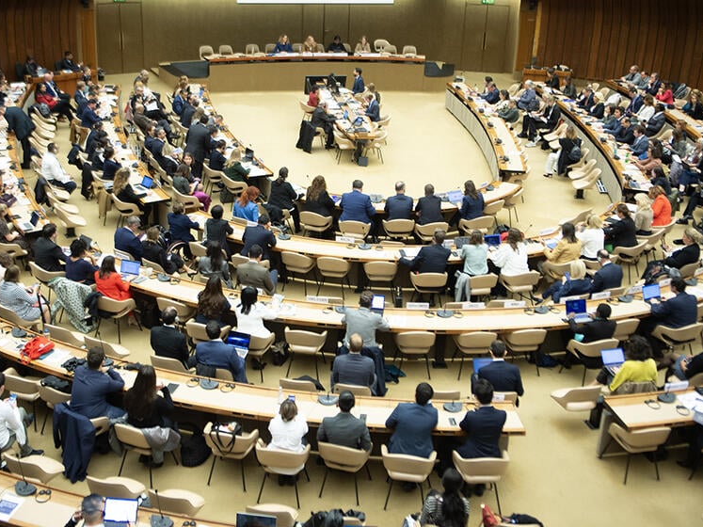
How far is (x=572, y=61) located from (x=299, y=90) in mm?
10222

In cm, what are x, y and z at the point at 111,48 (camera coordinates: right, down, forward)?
(-877, -786, 2828)

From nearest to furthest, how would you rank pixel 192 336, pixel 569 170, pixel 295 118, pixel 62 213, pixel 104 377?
pixel 104 377 → pixel 192 336 → pixel 62 213 → pixel 569 170 → pixel 295 118

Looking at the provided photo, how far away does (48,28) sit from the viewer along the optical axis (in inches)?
1020

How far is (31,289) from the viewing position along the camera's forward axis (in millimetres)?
10802

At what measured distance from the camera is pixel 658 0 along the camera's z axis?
87.4 ft

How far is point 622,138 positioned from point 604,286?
896 cm

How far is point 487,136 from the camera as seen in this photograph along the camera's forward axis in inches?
781

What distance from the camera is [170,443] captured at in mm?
8229

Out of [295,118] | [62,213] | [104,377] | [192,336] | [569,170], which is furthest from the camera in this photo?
[295,118]

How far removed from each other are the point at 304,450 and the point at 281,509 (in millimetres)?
1361

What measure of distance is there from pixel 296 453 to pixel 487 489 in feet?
7.25

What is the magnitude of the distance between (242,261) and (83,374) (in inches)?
160

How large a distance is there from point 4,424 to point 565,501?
234 inches

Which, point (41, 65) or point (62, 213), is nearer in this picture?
point (62, 213)

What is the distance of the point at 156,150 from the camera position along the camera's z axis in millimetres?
16490

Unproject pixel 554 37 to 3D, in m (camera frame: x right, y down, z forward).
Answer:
(7.46, -8.32, 29.26)

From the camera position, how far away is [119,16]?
2804 centimetres

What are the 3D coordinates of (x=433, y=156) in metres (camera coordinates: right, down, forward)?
(2.13, -2.78, 20.57)

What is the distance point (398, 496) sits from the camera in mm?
8519

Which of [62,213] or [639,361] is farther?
[62,213]

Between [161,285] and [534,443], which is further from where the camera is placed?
[161,285]

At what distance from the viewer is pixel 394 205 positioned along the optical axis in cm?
1408
